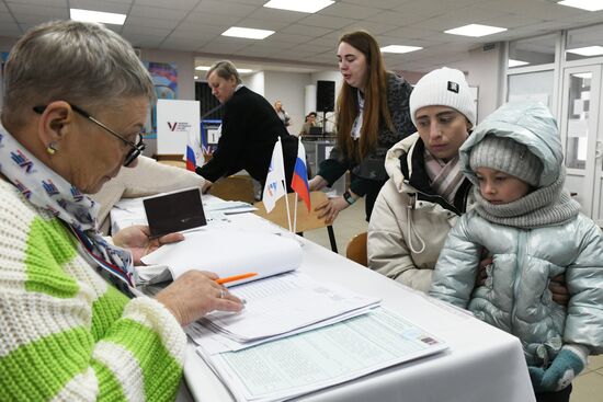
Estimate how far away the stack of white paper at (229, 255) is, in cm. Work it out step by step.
Edge pixels: (140, 259), (302, 256)
Actual size ≈ 34.4 cm
Apparent size = √((302 - 140)² + (259 - 256)²) = 162 px
Focal length ≈ 470 px
Depth = focal length · actual size / apparent size = 470 · 34.4 / 162 = 99.8 cm
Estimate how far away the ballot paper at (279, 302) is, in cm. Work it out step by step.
Edge pixels: (202, 320), (378, 302)
Actual size ≈ 29.9 cm
Apparent size = √((378 - 202)² + (320 - 302)²) = 177 px
Depth = focal length · actual size / apparent size = 470 · 29.9 / 177 = 79.4 cm
